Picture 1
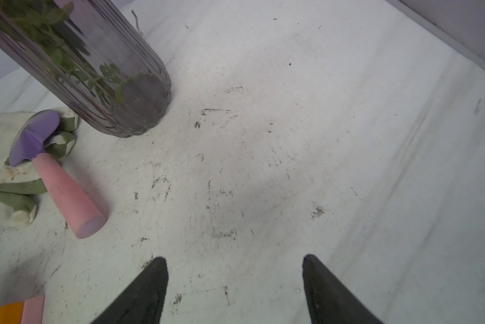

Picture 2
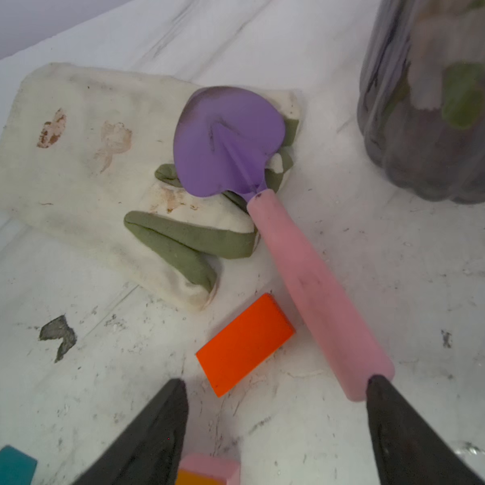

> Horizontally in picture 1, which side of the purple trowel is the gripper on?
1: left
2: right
2
